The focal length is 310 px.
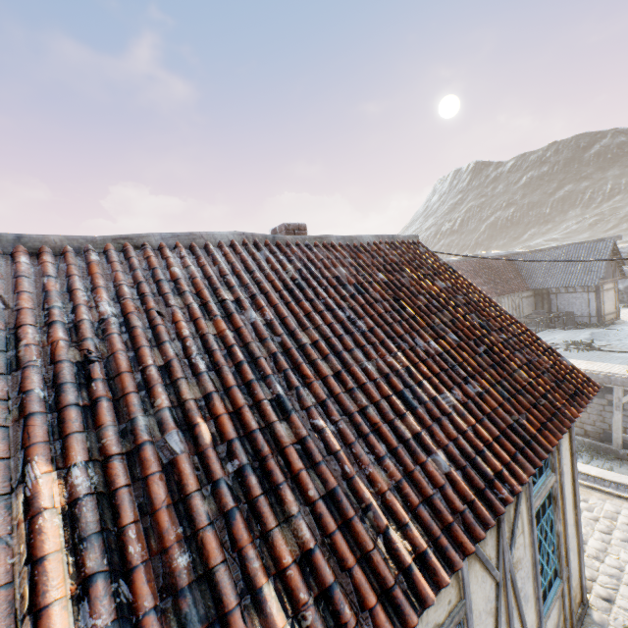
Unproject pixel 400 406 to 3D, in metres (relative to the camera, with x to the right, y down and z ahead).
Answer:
(0.89, 0.95, 3.22)

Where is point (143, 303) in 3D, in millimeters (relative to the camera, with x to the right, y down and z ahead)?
(-1691, -102, 3119)

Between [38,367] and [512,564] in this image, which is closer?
[38,367]

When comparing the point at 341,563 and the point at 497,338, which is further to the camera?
the point at 497,338

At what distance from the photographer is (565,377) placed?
486 centimetres

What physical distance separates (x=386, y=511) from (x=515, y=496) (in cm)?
174

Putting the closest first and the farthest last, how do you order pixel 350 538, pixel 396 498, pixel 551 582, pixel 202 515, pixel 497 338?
pixel 202 515 → pixel 350 538 → pixel 396 498 → pixel 551 582 → pixel 497 338

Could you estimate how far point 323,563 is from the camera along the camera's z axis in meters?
2.01

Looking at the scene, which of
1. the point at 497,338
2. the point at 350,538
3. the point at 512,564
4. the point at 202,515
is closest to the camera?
the point at 202,515

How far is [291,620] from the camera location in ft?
5.92

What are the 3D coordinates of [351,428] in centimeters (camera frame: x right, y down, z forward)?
(35, 105, 289)

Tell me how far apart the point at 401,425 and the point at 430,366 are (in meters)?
1.09

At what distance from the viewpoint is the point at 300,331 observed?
361 centimetres

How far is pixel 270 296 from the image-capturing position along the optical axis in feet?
12.5

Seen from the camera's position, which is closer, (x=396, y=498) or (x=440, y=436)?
(x=396, y=498)

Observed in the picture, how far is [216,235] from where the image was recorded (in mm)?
4309

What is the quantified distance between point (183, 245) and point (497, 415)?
436 centimetres

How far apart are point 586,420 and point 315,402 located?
54.7 ft

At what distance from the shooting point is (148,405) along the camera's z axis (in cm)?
242

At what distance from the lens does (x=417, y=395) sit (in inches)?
136

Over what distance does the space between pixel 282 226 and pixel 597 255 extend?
2671 cm

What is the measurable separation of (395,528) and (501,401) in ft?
7.62

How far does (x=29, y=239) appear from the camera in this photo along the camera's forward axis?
314 cm
